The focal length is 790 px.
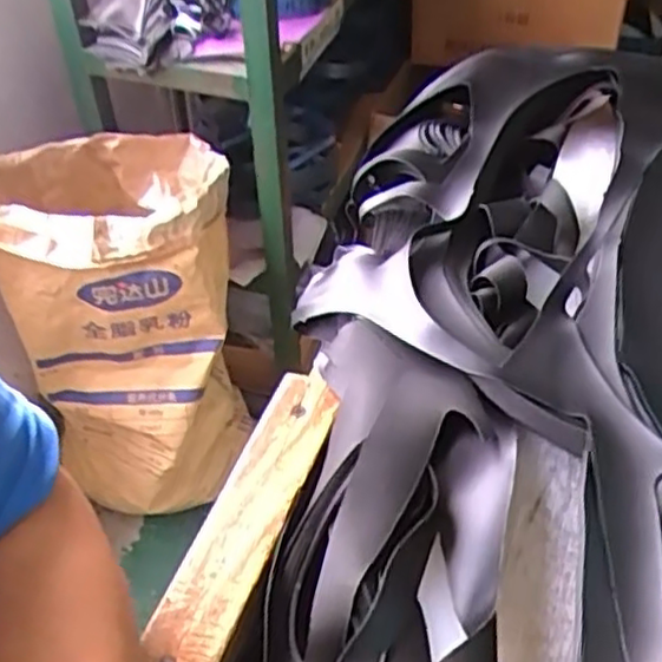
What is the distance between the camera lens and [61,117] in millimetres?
1284

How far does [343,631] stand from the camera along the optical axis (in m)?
0.351

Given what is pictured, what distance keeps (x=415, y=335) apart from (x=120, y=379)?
3.227 ft

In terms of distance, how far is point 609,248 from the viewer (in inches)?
19.27

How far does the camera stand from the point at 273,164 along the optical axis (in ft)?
4.008

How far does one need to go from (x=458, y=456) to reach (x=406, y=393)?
1.64 inches

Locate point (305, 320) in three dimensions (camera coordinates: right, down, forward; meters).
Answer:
(-0.017, -0.007, 0.521)

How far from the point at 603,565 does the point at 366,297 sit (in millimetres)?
213

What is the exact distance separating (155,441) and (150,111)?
0.788m

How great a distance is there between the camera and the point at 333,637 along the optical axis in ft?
1.161

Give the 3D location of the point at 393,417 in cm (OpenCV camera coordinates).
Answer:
(3.2, 4.4, 40.9)

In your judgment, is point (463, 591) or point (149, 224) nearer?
point (463, 591)

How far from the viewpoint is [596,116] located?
2.067 ft

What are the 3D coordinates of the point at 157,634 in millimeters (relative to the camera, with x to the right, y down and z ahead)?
(-77, 135, 358)

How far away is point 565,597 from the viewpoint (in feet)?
1.206

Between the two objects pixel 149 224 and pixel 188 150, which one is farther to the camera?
pixel 188 150

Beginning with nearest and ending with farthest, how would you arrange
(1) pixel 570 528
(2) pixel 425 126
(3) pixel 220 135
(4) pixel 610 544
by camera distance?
(4) pixel 610 544 → (1) pixel 570 528 → (2) pixel 425 126 → (3) pixel 220 135

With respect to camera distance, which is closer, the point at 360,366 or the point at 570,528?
the point at 570,528

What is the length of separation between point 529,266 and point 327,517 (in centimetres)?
23.0

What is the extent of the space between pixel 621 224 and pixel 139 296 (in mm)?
863

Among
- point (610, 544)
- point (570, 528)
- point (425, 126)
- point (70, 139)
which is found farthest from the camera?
point (70, 139)

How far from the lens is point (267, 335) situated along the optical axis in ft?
5.327

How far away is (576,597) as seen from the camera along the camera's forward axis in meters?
0.367
